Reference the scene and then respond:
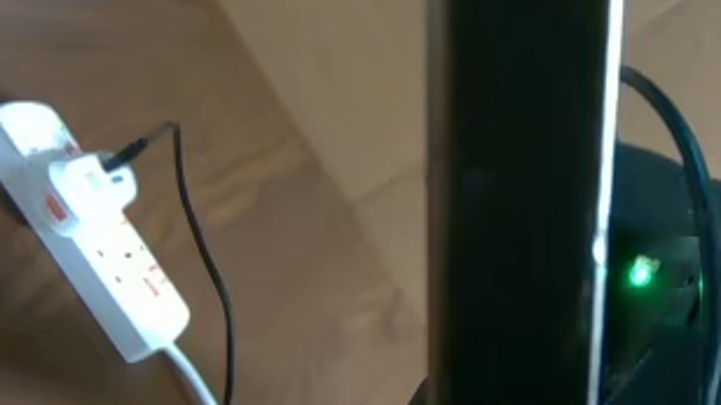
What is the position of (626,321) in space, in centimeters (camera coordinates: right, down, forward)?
(7.5, 3.4, 20.8)

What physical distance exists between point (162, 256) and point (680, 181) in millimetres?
521

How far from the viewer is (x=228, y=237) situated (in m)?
0.757

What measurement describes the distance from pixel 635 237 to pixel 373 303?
724 millimetres

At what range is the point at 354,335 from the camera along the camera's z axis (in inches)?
33.30

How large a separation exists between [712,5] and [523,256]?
0.825 meters

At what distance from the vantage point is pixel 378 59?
0.913 metres

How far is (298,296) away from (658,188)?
1.991 ft

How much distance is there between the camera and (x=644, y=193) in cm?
21.4

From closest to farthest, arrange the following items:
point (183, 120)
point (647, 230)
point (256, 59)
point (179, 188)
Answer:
point (647, 230) → point (179, 188) → point (183, 120) → point (256, 59)

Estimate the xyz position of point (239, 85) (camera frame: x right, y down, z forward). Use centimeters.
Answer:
(-13.4, -13.6, 91.0)

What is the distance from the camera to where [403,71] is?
2.969 ft

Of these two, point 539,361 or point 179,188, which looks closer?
point 539,361

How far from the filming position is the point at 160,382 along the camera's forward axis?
1.991 feet

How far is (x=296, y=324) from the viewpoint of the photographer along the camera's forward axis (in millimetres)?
774

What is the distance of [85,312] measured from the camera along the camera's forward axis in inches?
23.05

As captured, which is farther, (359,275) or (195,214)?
(359,275)

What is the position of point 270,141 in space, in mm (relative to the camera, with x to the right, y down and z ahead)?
(-99, -71, 906)

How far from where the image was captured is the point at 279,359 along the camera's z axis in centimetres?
72.9

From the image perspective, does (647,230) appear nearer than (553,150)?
No

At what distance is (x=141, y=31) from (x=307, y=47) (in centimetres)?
20.3

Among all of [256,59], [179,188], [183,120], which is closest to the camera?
[179,188]

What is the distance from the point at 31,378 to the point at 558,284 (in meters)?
0.532
